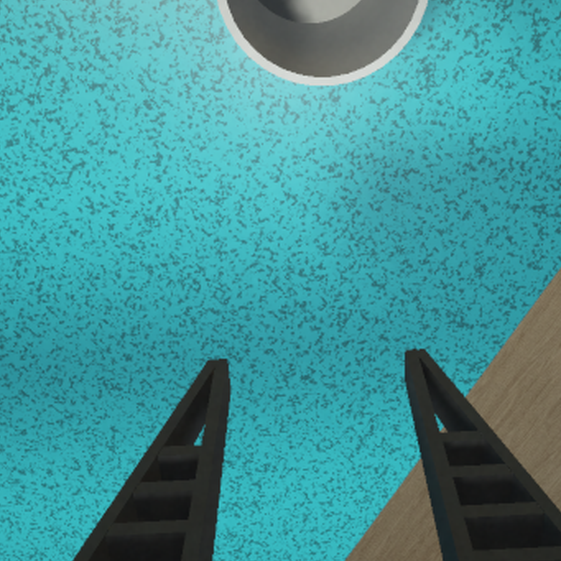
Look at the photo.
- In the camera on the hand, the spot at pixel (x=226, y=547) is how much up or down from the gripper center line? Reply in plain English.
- Relative to where the jaws point in the wrist view, the spot at pixel (x=226, y=547) is 12.7 inches down.
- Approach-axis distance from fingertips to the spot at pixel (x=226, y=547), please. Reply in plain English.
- Counting only the direction the gripper points, the spot at pixel (x=226, y=547) is ahead of the jaw tips by 9.9 inches.
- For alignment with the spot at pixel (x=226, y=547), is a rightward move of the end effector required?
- No
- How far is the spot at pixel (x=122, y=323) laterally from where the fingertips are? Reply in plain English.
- The lateral move that lines the hand up with the spot at pixel (x=122, y=323) is 4.0 inches left.
